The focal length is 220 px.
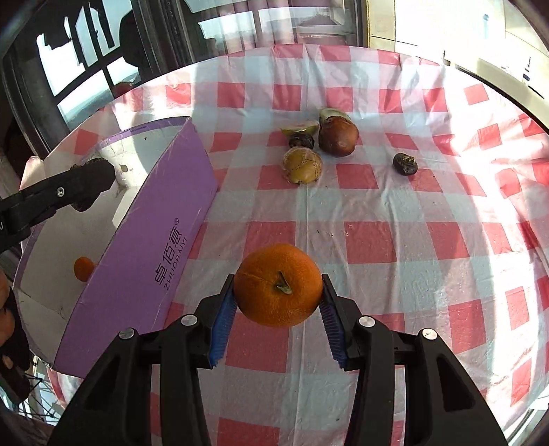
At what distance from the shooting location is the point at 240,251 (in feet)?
0.792

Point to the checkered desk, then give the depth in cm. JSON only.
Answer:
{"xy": [399, 246], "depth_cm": 21.4}

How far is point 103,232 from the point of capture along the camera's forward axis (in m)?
0.299

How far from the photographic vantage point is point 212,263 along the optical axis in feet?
0.778

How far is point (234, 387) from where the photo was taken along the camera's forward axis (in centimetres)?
15.2

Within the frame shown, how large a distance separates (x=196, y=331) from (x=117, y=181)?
0.417m

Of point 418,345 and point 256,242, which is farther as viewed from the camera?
point 256,242

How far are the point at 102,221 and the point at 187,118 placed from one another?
27.5 cm

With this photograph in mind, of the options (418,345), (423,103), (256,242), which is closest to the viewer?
(418,345)

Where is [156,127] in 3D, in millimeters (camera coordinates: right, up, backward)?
(-169, 138, -254)

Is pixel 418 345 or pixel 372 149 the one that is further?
pixel 372 149

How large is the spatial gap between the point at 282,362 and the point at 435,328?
0.155 metres

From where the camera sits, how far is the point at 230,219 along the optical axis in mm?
273

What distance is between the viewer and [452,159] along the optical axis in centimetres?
29.6

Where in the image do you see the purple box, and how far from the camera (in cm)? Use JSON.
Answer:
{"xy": [144, 239], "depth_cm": 15.9}

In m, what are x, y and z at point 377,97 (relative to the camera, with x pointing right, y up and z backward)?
(0.209, 0.258, -0.351)

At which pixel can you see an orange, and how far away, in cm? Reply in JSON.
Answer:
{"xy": [278, 285], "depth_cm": 9.0}

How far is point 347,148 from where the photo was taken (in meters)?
0.290

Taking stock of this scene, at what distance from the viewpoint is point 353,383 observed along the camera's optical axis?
0.140 metres
